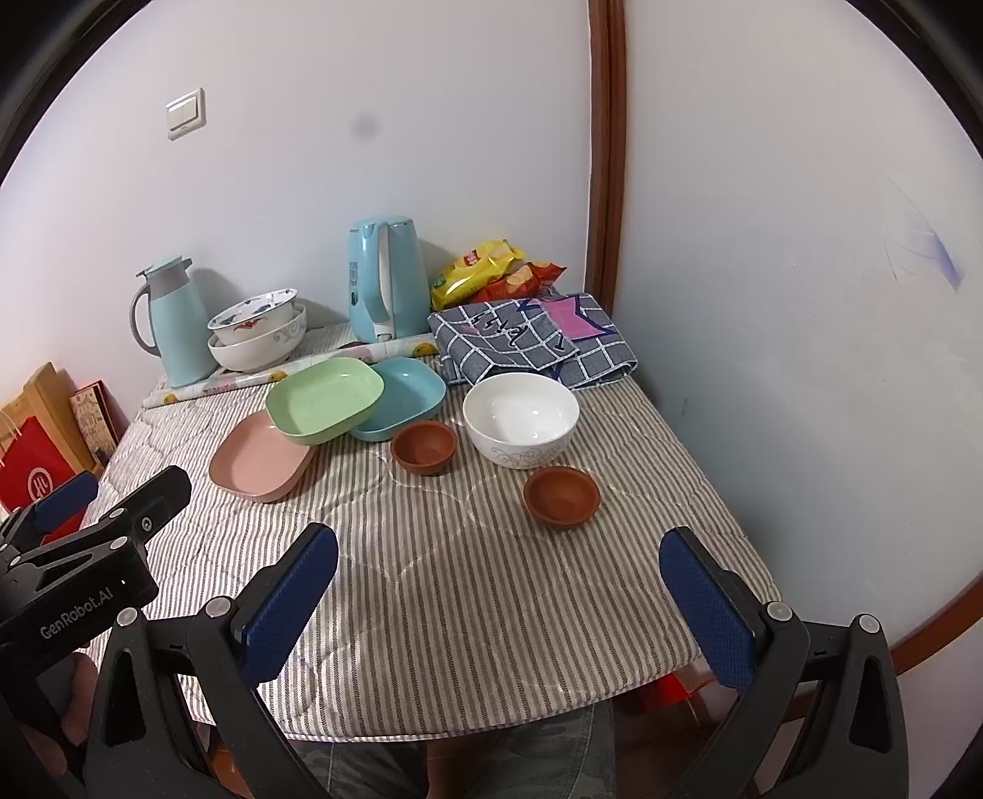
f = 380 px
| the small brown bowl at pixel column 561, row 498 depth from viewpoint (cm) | 36.0 |
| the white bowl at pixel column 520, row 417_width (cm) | 11.8 |
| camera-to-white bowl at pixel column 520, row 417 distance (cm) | 43.7 |
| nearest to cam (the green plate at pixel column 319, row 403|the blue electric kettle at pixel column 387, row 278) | green plate |
